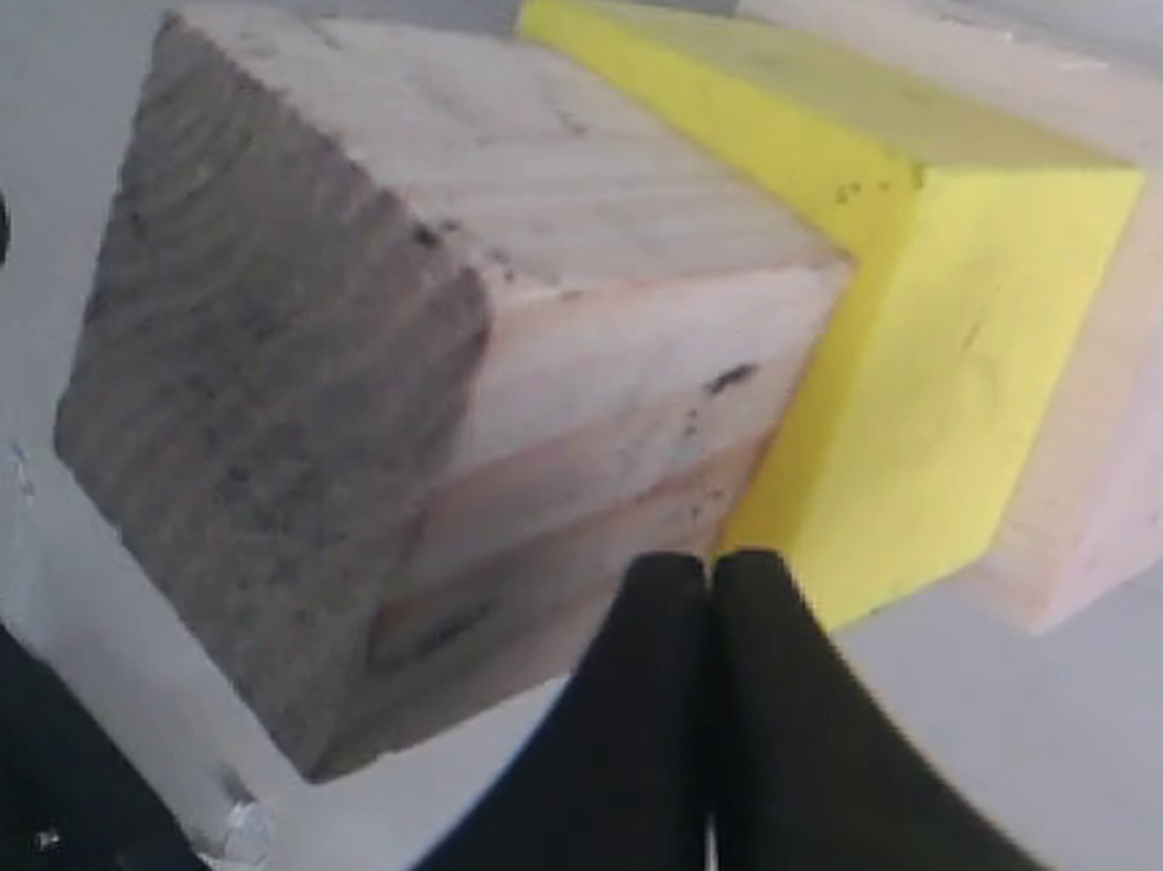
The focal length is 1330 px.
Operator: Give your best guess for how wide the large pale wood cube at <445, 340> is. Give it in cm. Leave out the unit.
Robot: 6.6
